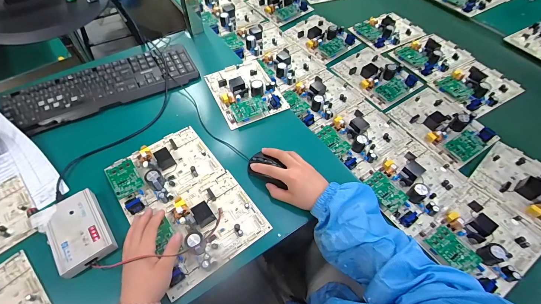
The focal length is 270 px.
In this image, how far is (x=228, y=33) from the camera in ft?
2.638

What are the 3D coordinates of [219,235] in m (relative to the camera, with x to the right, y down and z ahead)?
(-0.086, 0.140, 0.444)

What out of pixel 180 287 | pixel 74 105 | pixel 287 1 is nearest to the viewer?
pixel 180 287

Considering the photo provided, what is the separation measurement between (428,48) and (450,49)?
7.2cm

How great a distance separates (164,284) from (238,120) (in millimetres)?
342

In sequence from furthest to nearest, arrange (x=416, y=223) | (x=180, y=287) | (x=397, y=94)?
(x=397, y=94) > (x=416, y=223) > (x=180, y=287)

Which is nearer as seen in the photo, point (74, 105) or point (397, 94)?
point (74, 105)

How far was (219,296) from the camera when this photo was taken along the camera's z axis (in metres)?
1.031

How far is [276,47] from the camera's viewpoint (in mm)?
777

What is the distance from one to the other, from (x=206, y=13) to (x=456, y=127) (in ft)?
2.492

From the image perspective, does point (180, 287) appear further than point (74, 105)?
No

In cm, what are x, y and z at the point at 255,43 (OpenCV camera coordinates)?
(-4.5, -30.5, 76.4)

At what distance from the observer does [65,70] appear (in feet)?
3.056

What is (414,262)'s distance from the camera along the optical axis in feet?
1.327

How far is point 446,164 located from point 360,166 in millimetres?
173

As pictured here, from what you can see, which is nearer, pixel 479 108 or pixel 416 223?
pixel 416 223

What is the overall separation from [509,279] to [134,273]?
57.5 centimetres

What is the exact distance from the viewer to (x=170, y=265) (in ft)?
1.264

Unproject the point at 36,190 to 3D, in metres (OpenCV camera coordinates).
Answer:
(-0.437, 0.073, 0.480)

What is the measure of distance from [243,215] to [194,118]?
25.9 cm

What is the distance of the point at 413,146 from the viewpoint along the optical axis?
1.987 ft

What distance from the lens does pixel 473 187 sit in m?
0.547

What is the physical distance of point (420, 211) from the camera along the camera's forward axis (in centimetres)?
51.3
